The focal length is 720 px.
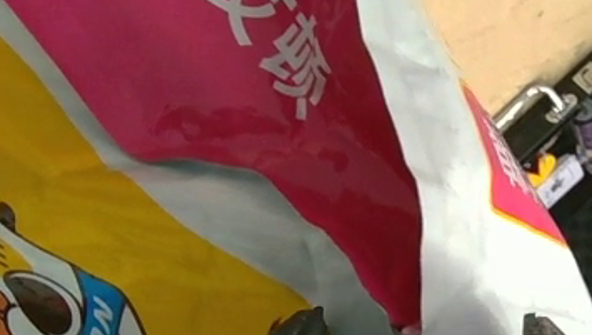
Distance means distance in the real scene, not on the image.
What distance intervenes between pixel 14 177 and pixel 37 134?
0.013m

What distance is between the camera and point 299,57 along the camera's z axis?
18.1 cm

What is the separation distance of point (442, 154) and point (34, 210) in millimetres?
106

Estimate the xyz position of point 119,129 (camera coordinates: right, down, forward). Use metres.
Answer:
(-0.040, -0.009, 0.184)

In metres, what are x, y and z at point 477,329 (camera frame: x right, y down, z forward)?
(0.036, 0.032, 0.138)

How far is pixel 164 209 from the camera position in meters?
0.180

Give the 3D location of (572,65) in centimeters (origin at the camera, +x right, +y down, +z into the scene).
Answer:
(28.2, -10.6, 70.2)

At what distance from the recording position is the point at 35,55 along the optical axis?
0.193 metres

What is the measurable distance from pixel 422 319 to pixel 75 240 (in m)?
0.099

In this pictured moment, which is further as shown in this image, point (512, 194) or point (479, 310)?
point (512, 194)

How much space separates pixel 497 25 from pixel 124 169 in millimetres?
473

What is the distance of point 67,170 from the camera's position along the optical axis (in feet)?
0.622

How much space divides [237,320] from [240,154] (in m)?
0.041

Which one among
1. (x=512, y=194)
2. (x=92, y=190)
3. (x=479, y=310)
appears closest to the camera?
(x=479, y=310)

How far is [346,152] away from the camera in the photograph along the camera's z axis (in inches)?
6.61

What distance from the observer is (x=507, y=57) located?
2.070 feet

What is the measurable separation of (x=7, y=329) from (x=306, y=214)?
11.3cm

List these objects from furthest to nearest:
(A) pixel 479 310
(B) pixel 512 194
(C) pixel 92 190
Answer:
1. (C) pixel 92 190
2. (B) pixel 512 194
3. (A) pixel 479 310

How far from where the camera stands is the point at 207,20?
0.187 m

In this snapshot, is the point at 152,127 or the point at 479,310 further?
the point at 152,127

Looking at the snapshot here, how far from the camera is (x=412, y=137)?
0.143 m

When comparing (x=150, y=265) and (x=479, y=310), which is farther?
(x=150, y=265)

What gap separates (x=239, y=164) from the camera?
17.5 centimetres
